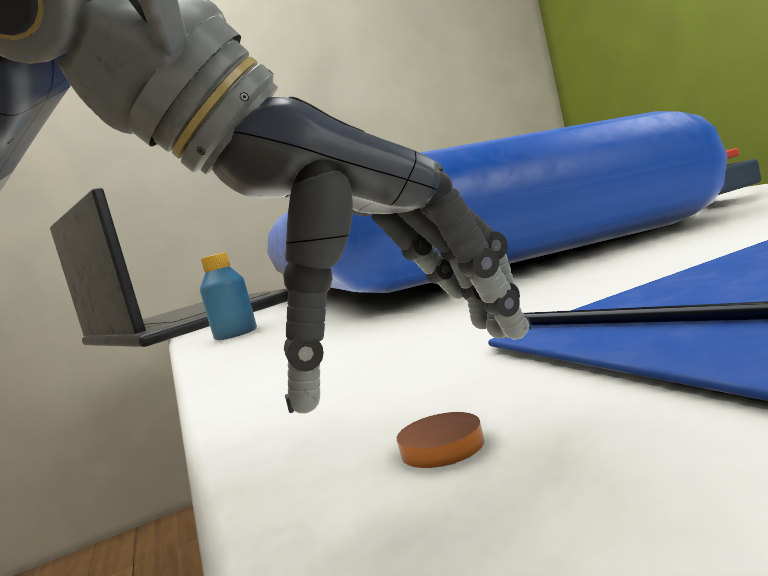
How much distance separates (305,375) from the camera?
0.856 feet

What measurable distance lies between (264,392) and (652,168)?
0.687 meters

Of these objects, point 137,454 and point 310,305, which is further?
point 137,454

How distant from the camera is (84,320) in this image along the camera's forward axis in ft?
5.323

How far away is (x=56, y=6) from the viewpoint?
0.217 m

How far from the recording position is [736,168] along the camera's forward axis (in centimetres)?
111.7

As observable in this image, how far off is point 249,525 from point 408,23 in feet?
8.488

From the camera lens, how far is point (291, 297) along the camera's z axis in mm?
258

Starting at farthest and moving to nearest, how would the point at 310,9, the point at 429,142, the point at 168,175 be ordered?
the point at 429,142 → the point at 310,9 → the point at 168,175

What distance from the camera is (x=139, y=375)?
2133 mm

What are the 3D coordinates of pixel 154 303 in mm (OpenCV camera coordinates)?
(-866, 59, 2149)

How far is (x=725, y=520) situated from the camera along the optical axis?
19.9 centimetres

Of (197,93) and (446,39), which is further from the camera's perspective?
(446,39)

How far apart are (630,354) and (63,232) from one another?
1.567 meters

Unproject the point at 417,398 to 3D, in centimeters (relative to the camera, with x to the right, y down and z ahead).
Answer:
(2.5, 8.1, 41.7)

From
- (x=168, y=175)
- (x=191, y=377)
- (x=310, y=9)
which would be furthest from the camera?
(x=310, y=9)

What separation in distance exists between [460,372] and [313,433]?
5.07 inches

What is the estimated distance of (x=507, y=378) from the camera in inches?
16.18

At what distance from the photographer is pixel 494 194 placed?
0.810m

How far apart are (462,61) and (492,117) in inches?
11.39

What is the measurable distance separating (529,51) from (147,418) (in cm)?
236.6

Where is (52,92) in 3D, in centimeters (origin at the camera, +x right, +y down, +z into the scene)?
(-16.5, -9.7, 28.3)

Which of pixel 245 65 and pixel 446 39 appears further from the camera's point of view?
pixel 446 39
